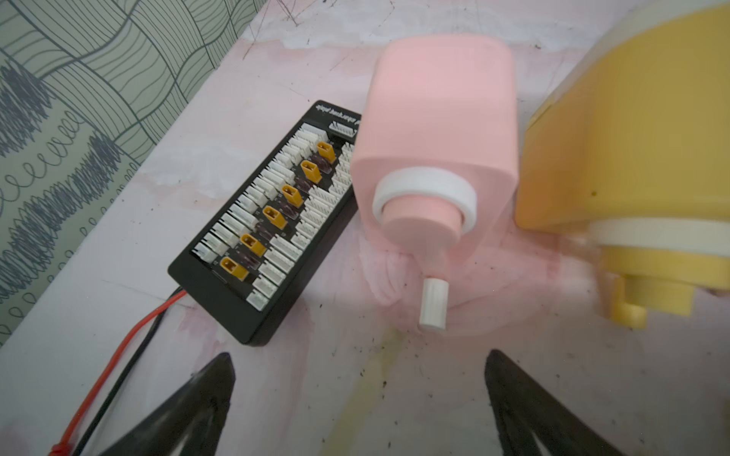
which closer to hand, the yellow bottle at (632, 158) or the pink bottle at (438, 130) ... The pink bottle.
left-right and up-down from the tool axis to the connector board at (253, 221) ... Left 6.1 centimetres and up 2.2 centimetres.
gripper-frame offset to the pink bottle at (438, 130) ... Right 2.4 centimetres, up 7.6 centimetres and forward 2.2 centimetres.
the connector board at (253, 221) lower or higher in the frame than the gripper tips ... Higher.
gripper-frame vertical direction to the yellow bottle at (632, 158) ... Up.
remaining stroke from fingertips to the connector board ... 6.9 centimetres.
